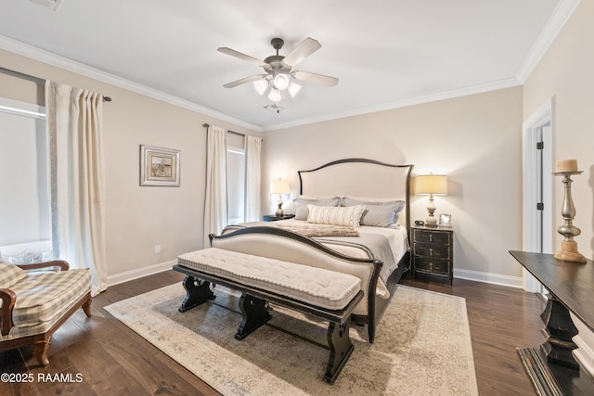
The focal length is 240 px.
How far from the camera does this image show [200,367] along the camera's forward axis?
66.6 inches

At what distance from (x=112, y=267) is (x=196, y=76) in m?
2.73

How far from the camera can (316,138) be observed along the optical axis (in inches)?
189

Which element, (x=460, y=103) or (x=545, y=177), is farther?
(x=460, y=103)

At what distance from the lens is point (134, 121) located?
339 centimetres

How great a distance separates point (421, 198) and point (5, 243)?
203 inches

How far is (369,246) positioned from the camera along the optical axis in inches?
87.6

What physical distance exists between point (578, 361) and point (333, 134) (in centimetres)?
393

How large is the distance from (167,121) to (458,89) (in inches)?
171

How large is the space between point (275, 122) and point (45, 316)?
4465 millimetres

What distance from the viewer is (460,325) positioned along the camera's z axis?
2.21m

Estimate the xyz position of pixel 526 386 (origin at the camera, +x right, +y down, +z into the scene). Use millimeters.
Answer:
(1438, 1179, 1517)

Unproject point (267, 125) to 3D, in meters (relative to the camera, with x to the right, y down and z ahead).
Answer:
(-0.65, -1.61, 5.39)

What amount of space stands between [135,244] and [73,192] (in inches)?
39.5

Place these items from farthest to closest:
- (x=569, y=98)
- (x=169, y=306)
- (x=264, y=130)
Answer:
(x=264, y=130), (x=169, y=306), (x=569, y=98)

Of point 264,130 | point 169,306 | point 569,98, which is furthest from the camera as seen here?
point 264,130

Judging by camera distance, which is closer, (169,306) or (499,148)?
(169,306)

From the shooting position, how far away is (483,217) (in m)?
3.35

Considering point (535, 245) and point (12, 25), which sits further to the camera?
point (535, 245)

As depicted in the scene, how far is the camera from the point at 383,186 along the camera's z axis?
4051 mm

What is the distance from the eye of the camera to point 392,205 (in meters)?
3.57

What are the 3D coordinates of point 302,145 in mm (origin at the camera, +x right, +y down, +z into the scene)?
(105, -1089, 4988)

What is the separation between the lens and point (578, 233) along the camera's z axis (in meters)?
1.65
